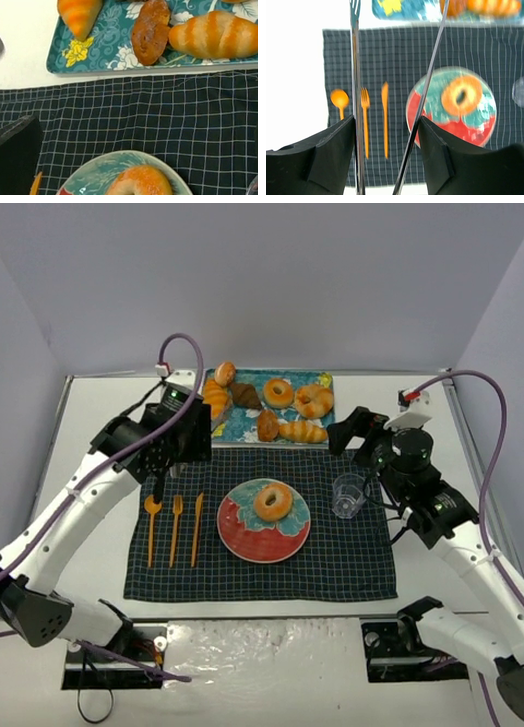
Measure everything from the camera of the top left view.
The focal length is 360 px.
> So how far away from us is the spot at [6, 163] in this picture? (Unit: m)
approx. 0.121 meters
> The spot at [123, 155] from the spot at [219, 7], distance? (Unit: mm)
approx. 235 millimeters
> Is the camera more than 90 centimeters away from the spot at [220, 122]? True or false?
false
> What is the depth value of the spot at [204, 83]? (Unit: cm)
approx. 45.2 centimeters
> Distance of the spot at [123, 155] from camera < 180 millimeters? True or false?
false
